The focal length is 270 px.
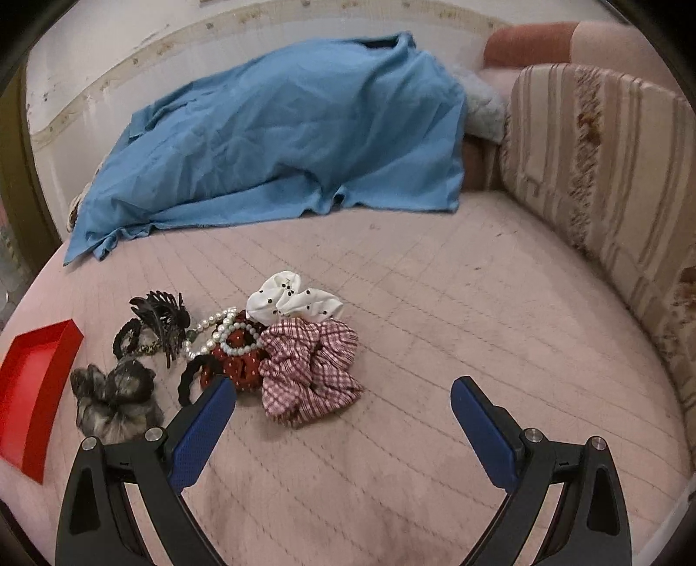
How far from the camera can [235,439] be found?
6.78 inches

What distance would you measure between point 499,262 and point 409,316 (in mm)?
168

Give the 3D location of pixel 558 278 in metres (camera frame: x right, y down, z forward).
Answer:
(0.300, -0.031, 0.283)

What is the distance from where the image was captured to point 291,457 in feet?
0.533

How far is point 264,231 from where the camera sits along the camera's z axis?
16.02 inches

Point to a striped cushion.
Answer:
[609,183]

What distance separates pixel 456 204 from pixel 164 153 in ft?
2.014

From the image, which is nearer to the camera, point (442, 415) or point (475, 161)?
point (442, 415)

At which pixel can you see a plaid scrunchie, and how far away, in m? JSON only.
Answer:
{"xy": [309, 365], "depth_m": 0.193}

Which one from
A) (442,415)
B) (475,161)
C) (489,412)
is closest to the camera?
(489,412)

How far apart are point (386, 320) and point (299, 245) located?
18.0cm

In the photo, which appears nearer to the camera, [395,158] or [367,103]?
[367,103]

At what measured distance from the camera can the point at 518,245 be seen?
1.126ft

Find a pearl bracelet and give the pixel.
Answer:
(230,331)

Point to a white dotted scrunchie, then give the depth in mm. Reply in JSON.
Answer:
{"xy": [293, 300], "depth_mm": 196}

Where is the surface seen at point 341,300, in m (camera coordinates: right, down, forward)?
(-0.002, 0.000, 0.280)

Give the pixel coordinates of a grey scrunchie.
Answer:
(112,398)

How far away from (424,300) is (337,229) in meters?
0.189

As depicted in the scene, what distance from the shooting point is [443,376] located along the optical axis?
20.3 cm

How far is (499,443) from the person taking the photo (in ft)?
0.211

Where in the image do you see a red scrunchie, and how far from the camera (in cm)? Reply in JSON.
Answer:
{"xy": [241, 368], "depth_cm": 19.0}

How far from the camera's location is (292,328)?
0.191 meters

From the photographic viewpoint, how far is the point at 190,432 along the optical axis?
6.8 cm
